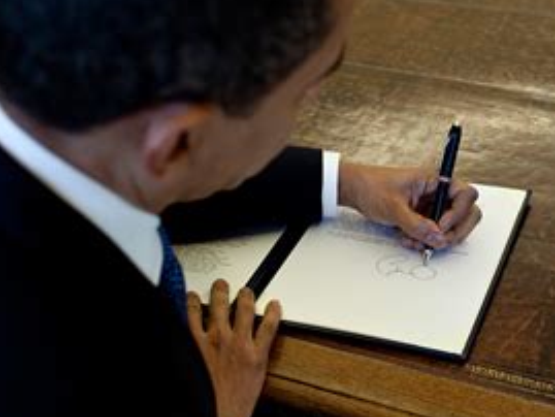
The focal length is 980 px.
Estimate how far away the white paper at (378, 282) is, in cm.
103.5
